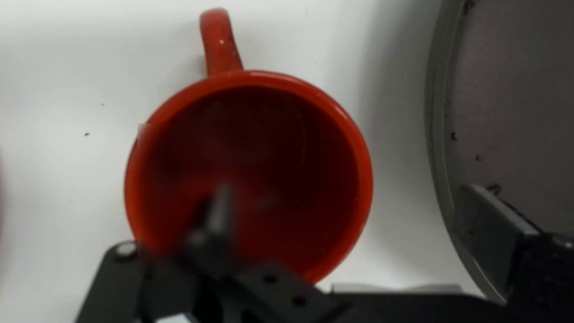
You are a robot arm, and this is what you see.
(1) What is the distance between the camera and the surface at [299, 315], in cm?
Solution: 8.2 centimetres
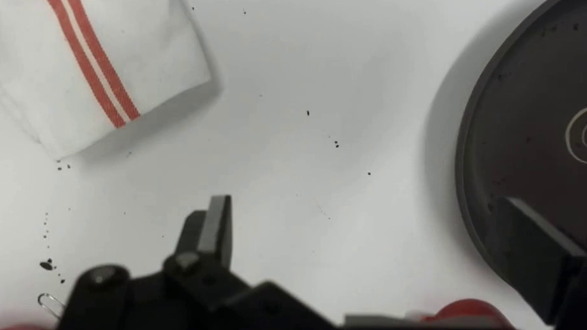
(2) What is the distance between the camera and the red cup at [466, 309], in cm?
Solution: 50.3 centimetres
